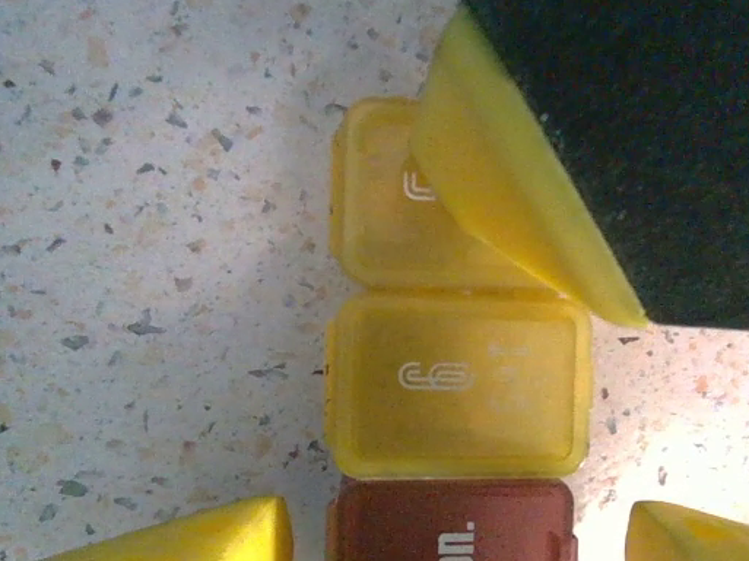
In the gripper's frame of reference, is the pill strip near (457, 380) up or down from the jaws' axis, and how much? 24 mm up
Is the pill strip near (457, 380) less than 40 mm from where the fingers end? yes
